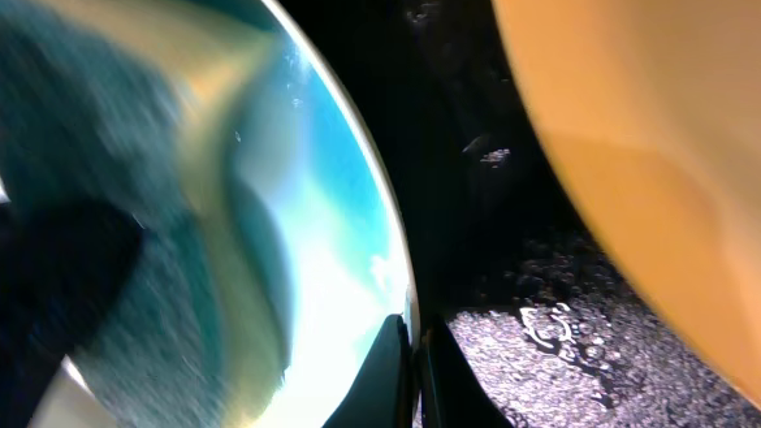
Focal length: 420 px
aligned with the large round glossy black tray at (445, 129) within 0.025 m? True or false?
false
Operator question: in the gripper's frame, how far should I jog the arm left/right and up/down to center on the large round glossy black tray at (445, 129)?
right 0.009 m; up 0.046 m
